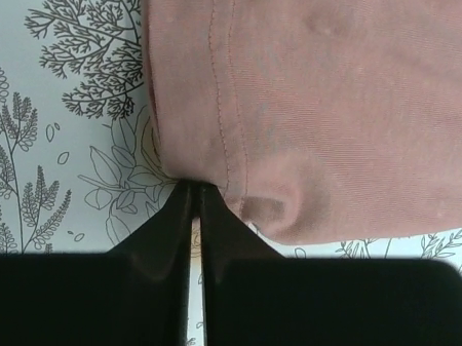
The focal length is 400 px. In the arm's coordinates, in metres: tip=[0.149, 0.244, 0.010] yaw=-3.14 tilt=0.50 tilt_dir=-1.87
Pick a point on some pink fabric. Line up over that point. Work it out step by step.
Pink fabric: pixel (337, 24)
Where the gripper would land: (195, 181)
Error right in the image ≈ 0.047 m
Error up in the image ≈ 0.057 m
Image right, in the arm's axes = (cos(yaw), sin(yaw)) = (cos(-3.14), sin(-3.14)) = (-1.000, -0.002)
Image up, in the arm's axes = (-sin(yaw), cos(yaw)) = (0.002, -1.000)
Move = error right × image right + error up × image up = 0.047 × (-1.000, -0.002) + 0.057 × (0.002, -1.000) = (-0.047, -0.057) m
New position = tip + move = (0.149, 0.244) + (-0.047, -0.057) = (0.102, 0.187) m
Distance to move = √((-0.047)² + (-0.057)²) = 0.074 m
Lined up already (within 0.02 m)? 0.074 ≥ 0.02, so no
